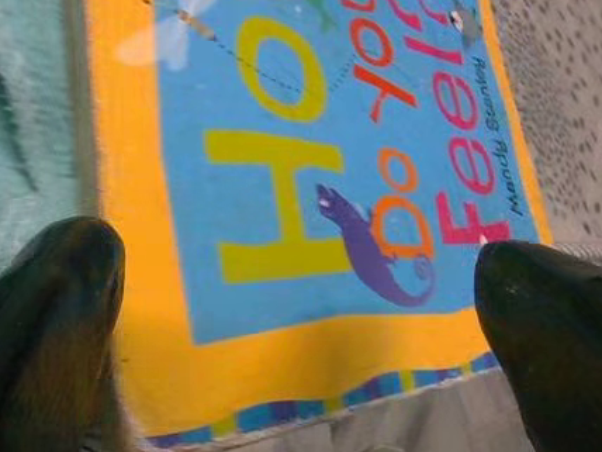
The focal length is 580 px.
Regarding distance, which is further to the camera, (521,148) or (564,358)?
(521,148)

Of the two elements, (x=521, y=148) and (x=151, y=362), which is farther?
(x=521, y=148)

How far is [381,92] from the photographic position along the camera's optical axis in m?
0.17

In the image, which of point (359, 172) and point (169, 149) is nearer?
point (169, 149)

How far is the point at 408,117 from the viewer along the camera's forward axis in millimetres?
172

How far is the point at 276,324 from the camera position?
0.12 m

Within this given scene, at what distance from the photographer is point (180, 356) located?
106mm

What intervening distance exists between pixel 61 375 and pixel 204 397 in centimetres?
3.8

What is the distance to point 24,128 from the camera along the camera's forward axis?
101mm

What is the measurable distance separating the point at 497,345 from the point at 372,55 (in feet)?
0.32

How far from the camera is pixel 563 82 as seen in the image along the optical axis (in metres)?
0.34

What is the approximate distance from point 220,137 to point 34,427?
0.07 meters

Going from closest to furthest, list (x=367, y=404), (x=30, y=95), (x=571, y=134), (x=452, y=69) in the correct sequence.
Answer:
(x=30, y=95) < (x=367, y=404) < (x=452, y=69) < (x=571, y=134)

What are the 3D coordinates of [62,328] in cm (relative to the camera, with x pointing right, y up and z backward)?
(-3.1, -1.3, -7.3)

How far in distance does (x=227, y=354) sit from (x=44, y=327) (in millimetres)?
48

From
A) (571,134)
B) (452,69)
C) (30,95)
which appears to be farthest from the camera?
(571,134)

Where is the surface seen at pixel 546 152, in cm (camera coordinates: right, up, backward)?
(12.4, 3.7, -29.9)

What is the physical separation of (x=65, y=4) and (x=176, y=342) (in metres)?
0.07

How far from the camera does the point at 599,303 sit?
0.08 meters

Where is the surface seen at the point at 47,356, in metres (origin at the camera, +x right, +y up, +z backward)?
(-0.031, -0.016, -0.068)

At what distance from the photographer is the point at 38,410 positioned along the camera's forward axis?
0.07 m

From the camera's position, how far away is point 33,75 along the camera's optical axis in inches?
4.02

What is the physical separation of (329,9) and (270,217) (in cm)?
6.8
